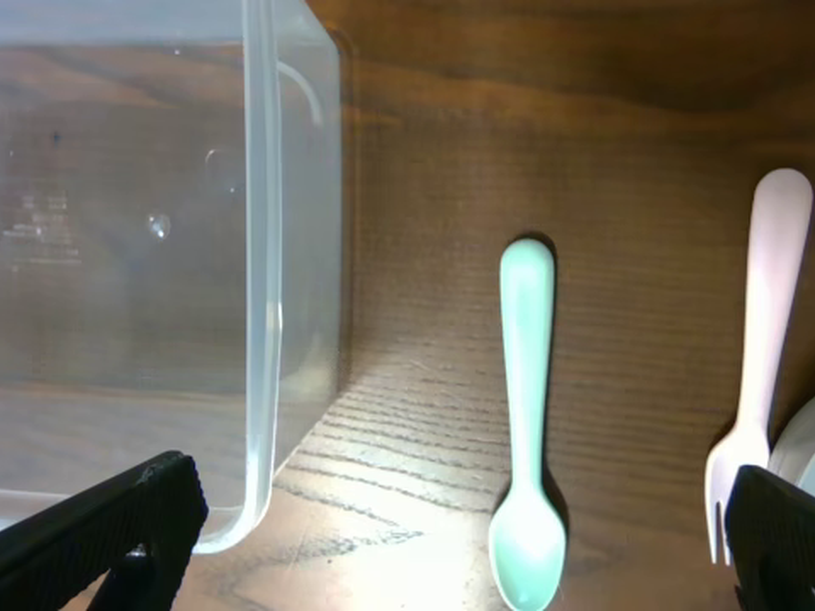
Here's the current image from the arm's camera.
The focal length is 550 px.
the container @ (131, 117) forward offset from the fingertips along the approach axis: 18.6 cm
lateral gap from the jaws to the container @ (131, 117): 14.8 cm left
